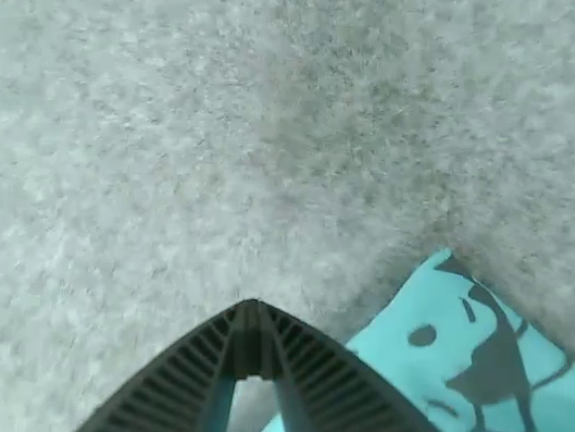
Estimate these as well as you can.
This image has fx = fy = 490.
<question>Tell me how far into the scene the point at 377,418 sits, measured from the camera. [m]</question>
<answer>It's roughly 0.087 m from the lens.</answer>
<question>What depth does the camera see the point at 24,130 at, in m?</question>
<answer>Approximately 0.246 m.</answer>
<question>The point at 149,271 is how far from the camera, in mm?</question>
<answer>231 mm from the camera.</answer>
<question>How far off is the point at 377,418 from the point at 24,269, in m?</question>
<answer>roughly 0.218 m</answer>
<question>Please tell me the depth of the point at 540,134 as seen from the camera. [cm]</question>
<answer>Maybe 19.2 cm.</answer>
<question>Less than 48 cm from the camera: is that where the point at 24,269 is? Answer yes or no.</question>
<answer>yes</answer>
